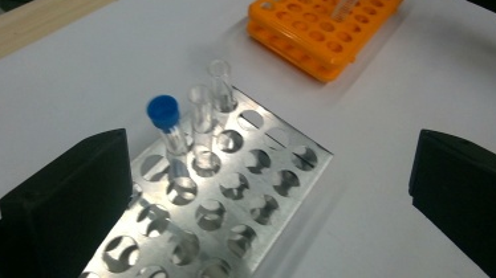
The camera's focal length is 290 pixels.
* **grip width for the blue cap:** 0.6 inches
